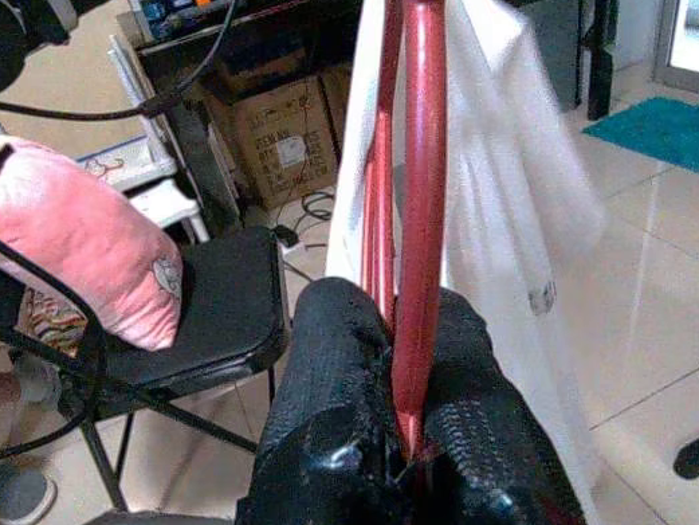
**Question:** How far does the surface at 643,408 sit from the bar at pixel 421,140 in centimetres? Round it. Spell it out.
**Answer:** one hundred twelve centimetres

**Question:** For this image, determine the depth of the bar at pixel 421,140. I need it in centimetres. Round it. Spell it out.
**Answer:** six centimetres

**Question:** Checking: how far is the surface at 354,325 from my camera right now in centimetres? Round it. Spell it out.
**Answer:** seven centimetres

